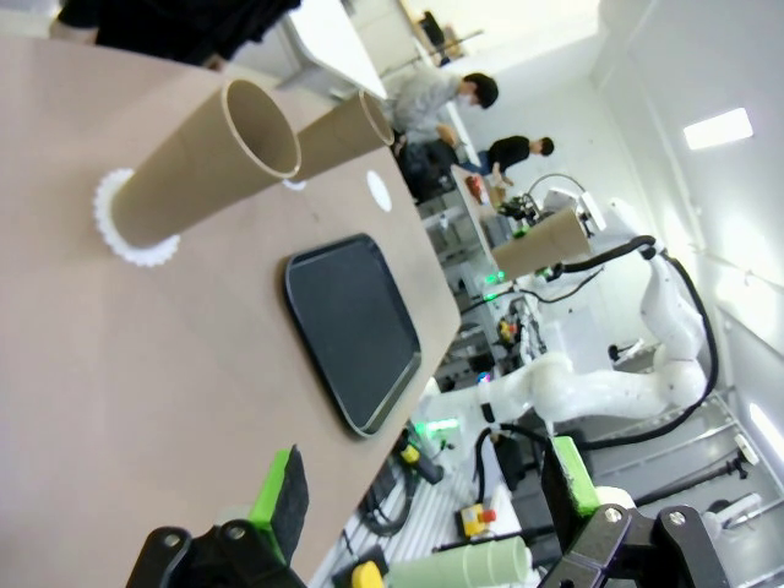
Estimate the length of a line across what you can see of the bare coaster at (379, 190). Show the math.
Actual size ≈ 10.2 cm
Opposite edges: (368, 170), (389, 211)
Size in pixels = √((389 - 368)² + (211 - 170)²) = 46 px
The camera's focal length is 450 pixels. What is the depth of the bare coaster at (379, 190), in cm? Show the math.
Distance = focal length × actual size / size in pixels = 450 × 10.2 / 46 = 99.8 cm
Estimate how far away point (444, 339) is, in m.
1.02
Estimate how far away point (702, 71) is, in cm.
230.2
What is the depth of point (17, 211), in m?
0.24
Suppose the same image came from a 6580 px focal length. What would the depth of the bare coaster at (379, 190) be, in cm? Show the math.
Distance = focal length × actual size / size in pixels = 6580 × 10.2 / 46 = 1459.0 cm
